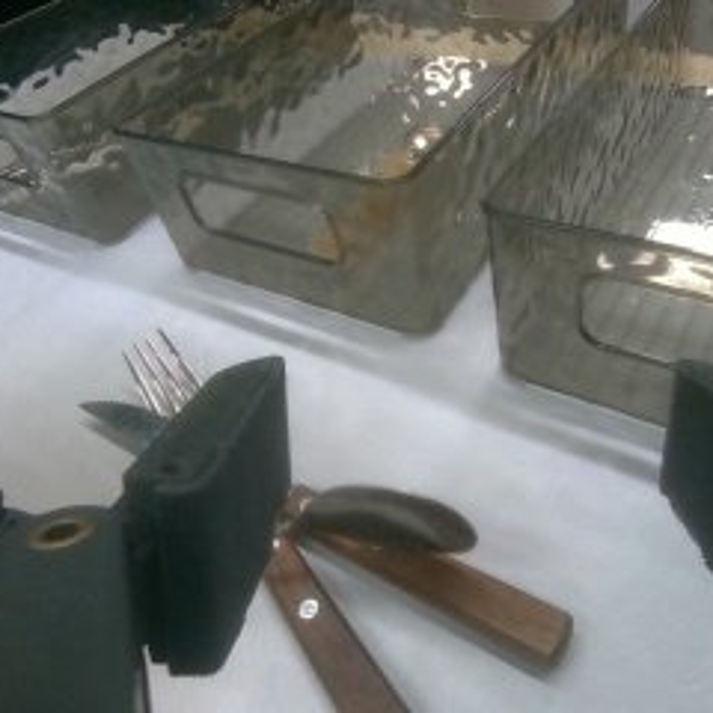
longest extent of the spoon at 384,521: 2.2 inches
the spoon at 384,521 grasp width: 0.7 inches
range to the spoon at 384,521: 7.5 inches
